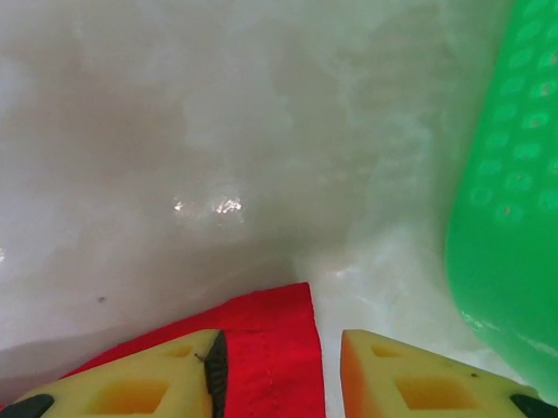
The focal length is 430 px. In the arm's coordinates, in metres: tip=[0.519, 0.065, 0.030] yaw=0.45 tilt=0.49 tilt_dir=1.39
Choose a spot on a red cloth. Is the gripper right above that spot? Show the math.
Red cloth: pixel (274, 402)
Spot straight below the gripper: (261, 320)
Error right in the picture ≈ 0.003 m
Error up in the picture ≈ -0.024 m
Picture right, in the arm's axes = (cos(yaw), sin(yaw)) = (cos(0.45), sin(0.45)) = (0.900, 0.435)
Picture up, in the arm's axes = (-sin(yaw), cos(yaw)) = (-0.435, 0.900)
Move = error right × picture right + error up × picture up = 0.003 × (0.900, 0.435) + (-0.024) × (-0.435, 0.900) = (0.013, -0.020) m
Goal = tip + move = (0.519, 0.065) + (0.013, -0.020) = (0.532, 0.045) m
Distance to move = √(0.013² + (-0.020)²) = 0.024 m
Lined up (within 0.02 m)? 0.024 ≥ 0.02, so no
